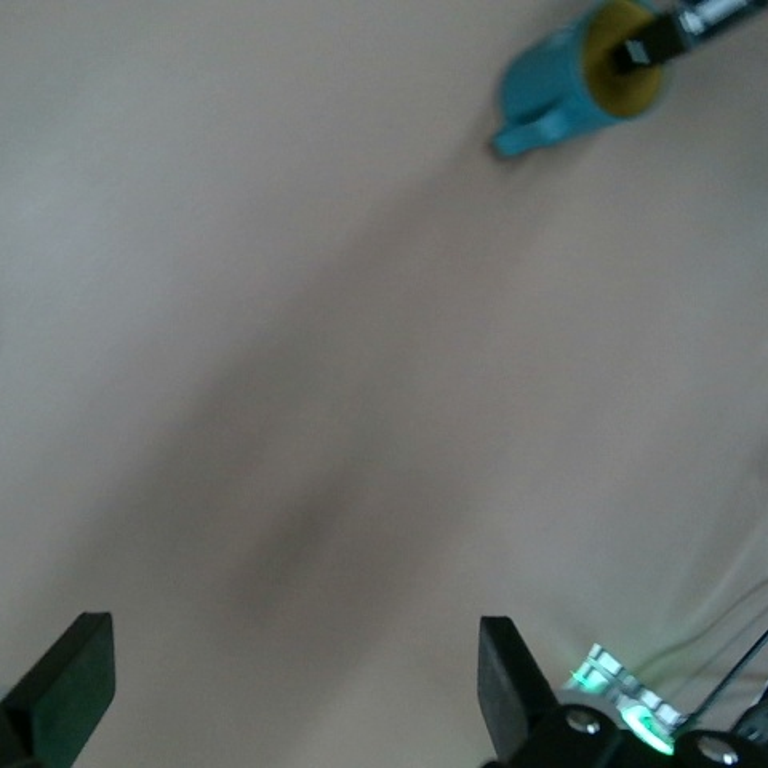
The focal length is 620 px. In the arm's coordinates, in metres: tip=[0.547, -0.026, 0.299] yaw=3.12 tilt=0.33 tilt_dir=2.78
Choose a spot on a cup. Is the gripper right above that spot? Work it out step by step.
Cup: at (562, 92)
Spot straight below the gripper: (193, 403)
Offset right in the image ≈ 0.253 m
Offset up in the image ≈ 0.209 m
Image right, in the arm's axes = (cos(yaw), sin(yaw)) = (cos(3.12), sin(3.12)) = (-1.000, 0.022)
Image up, in the arm's axes = (-sin(yaw), cos(yaw)) = (-0.022, -1.000)
Move = offset right × image right + offset up × image up = 0.253 × (-1.000, 0.022) + 0.209 × (-0.022, -1.000) = (-0.258, -0.203) m
Goal = tip + move = (0.547, -0.026) + (-0.258, -0.203) = (0.289, -0.229) m
Length of the move = √((-0.258)² + (-0.203)²) = 0.328 m
Lined up (within 0.02 m)? 0.328 ≥ 0.02, so no
